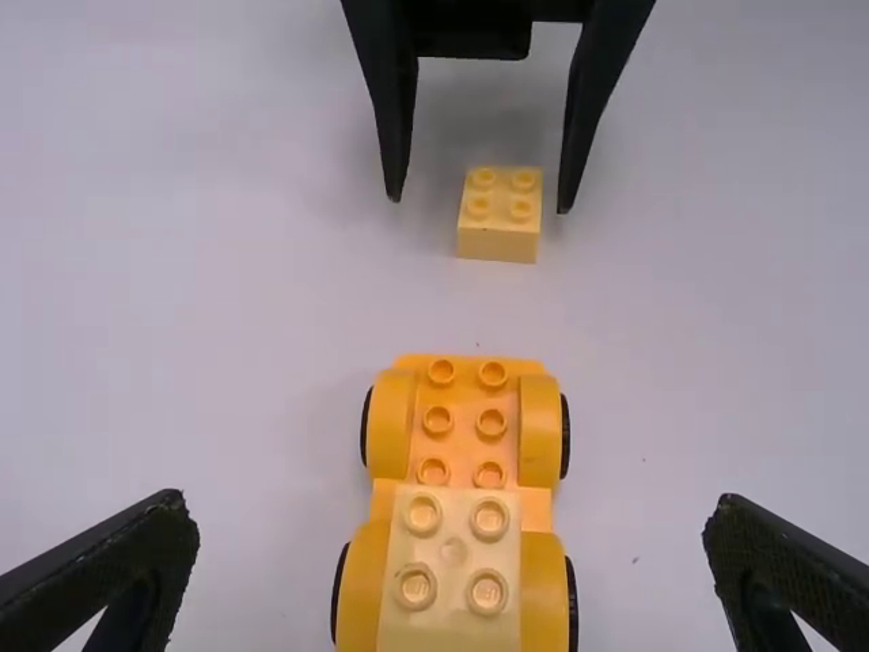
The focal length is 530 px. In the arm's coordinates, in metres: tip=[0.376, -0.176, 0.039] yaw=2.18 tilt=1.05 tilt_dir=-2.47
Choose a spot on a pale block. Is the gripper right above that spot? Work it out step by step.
Pale block: at (451, 577)
Spot straight below the gripper: (465, 560)
Gap right in the picture ~ -0.004 m
Gap up in the picture ~ -0.004 m
Picture right, in the arm's axes = (cos(yaw), sin(yaw)) = (cos(2.18), sin(2.18)) = (-0.572, 0.820)
Picture up, in the arm's axes = (-sin(yaw), cos(yaw)) = (-0.820, -0.572)
Move = gap right * picture right + gap up * picture up = -0.004 * (-0.572, 0.820) + (-0.004) * (-0.820, -0.572) = (0.006, -0.001) m
Target = tip + move = (0.376, -0.176) + (0.006, -0.001) = (0.382, -0.177) m
Length of the move = sqrt(0.006**2 + (-0.001)**2) = 0.006 m
Lined up (within 0.02 m)? 0.006 < 0.02, so yes
